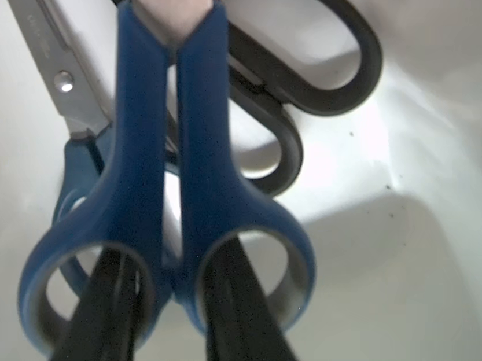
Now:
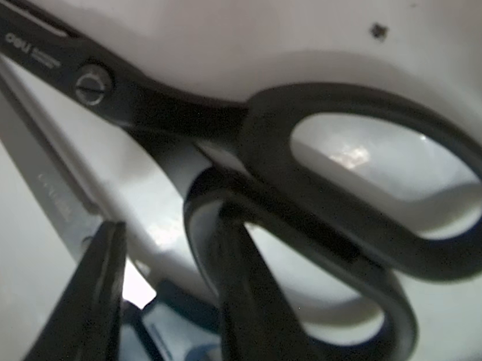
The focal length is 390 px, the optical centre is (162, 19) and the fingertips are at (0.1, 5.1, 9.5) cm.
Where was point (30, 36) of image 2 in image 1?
out of view
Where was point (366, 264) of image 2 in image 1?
[268, 98]
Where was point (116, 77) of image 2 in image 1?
out of view
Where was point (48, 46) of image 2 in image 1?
out of view
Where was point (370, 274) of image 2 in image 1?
[270, 105]
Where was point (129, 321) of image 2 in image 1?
[86, 144]
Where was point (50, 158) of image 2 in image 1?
[38, 3]
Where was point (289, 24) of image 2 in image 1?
out of view
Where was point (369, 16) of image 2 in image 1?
out of view
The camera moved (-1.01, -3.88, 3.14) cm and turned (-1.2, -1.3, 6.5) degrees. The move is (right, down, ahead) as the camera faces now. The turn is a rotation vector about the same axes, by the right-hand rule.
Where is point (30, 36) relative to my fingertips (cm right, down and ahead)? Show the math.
In image 1: out of view, so can't triangulate
Estimated depth ≈ 9.6 cm
Right of the camera = (x - centre x) * depth / focal length = (30 - 162) * 9.6 / 390 = -3.2 cm
Down from the camera = (y - centre y) * depth / focal length = (36 - 19) * 9.6 / 390 = 0.4 cm
From the fingertips = (right, down, depth) - fingertips = (-3.2, 0.4, 9.6) - (0.1, 5.1, 9.5) = (-3.3, -4.7, 0.1) cm
Between the fingers? no
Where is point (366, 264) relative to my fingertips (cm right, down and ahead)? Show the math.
In image 1: (268, 98)
Lens distortion: small
Corrected for the turn = (268, 98) rotated by (1.2, 1.3, -6.5) degrees = (285, 77)
Disparity in y = 77 - 264 = -187 px
Pixels from centre = 77 - 19 = 58 px
Depth = (focal length * move down - pixels from centre * move ahead) / disparity = (390 * (-3.88) - 58 * 3.14) / (-187) = (-1513.2 - 182.12) / (-187) = -1695.32 / (-187) = 9.1 cm
Right of the camera ≈ 4.8 cm
Down from the camera ≈ 5.3 cm
From the fingertips = (right, down, depth) - fingertips = (4.8, 5.3, 9.1) - (0.1, 5.1, 9.5) = (4.7, 0.2, -0.4) cm
Between the fingers? maybe
